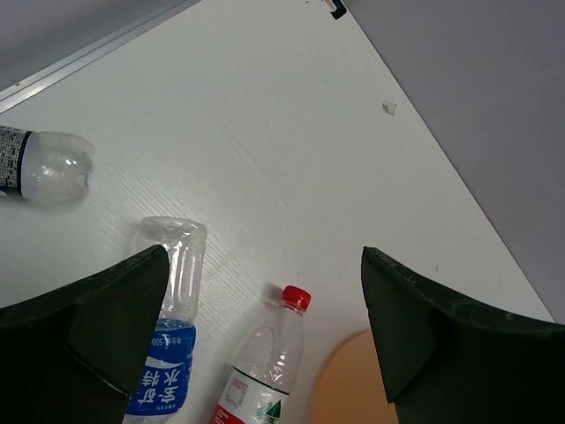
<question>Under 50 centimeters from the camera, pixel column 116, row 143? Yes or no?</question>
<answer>yes</answer>
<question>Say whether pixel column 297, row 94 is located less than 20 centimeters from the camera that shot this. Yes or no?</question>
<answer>no</answer>
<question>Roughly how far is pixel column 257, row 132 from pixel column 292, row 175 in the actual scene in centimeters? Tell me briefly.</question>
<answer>About 6.9 centimeters, straight-line.</answer>
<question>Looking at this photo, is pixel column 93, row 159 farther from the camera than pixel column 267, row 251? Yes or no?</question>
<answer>no</answer>
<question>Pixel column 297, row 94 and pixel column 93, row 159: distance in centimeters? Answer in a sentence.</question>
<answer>The distance is about 26.5 centimeters.</answer>
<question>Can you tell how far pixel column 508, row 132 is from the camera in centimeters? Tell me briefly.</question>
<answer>50.7 centimeters or so.</answer>
